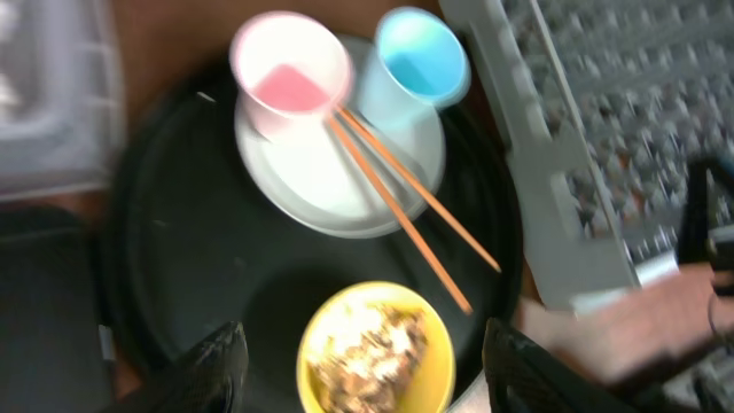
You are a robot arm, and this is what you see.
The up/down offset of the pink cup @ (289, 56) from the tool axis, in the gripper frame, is 2.0 inches up.
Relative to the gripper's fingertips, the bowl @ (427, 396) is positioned 1.9 inches right, 7.7 inches down and 5.2 inches forward.
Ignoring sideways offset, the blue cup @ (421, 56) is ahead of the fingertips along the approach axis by 10.5 inches.
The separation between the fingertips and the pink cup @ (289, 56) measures 9.2 inches.
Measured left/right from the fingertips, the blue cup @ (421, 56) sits 1.8 inches right.
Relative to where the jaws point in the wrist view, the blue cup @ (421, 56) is 1.9 inches up.
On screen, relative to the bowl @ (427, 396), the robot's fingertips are higher.
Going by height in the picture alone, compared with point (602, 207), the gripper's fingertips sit lower.
